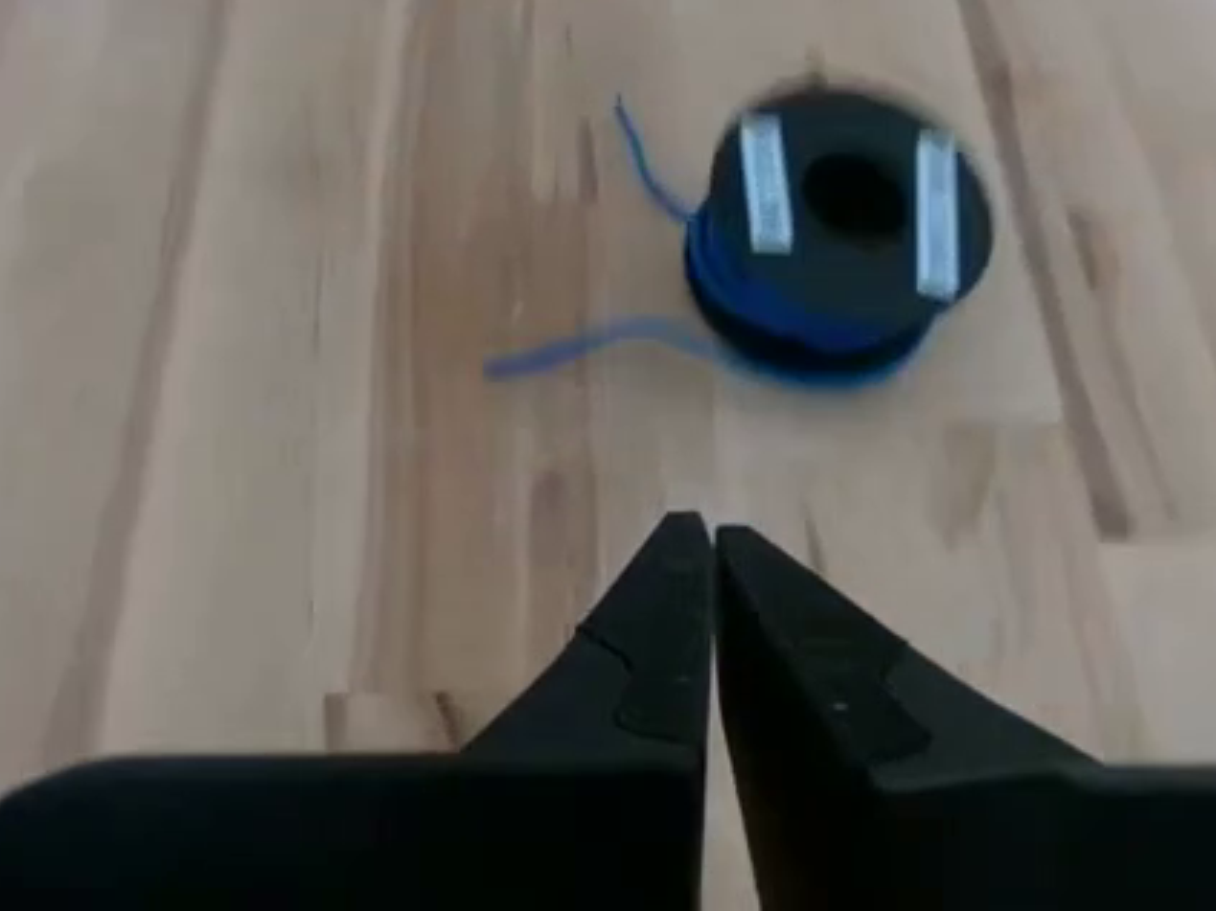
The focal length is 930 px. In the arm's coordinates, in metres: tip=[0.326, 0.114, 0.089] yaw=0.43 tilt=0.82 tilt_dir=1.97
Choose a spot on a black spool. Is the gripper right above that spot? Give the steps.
Black spool: pixel (840, 280)
Spot straight below the gripper: (662, 694)
Gap right in the image ≈ 0.038 m
Gap up in the image ≈ 0.081 m
Image right, in the arm's axes = (cos(yaw), sin(yaw)) = (cos(0.43), sin(0.43)) = (0.909, 0.417)
Image up, in the arm's axes = (-sin(yaw), cos(yaw)) = (-0.417, 0.909)
Move = gap right × image right + gap up × image up = 0.038 × (0.909, 0.417) + 0.081 × (-0.417, 0.909) = (0.001, 0.089) m
New position = tip + move = (0.326, 0.114) + (0.001, 0.089) = (0.327, 0.203) m
Length of the move = √(0.001² + 0.089²) = 0.089 m
Lined up (within 0.02 m)? 0.089 ≥ 0.02, so no
